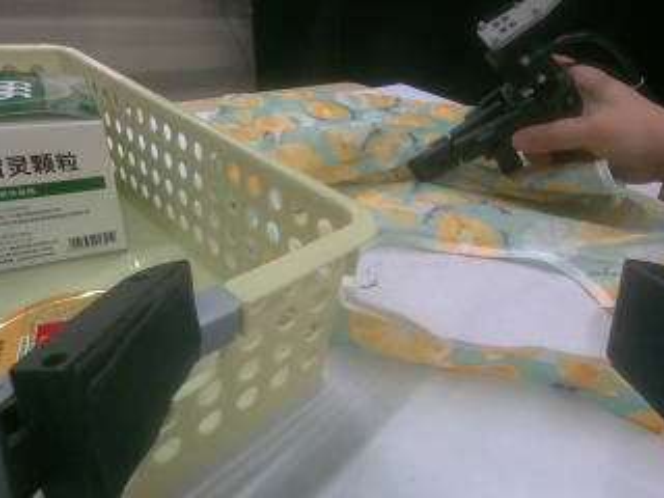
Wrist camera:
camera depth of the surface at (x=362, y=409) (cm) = 19.1
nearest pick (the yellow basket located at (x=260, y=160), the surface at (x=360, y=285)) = yellow basket located at (x=260, y=160)
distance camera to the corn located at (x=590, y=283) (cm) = Corn not visible.
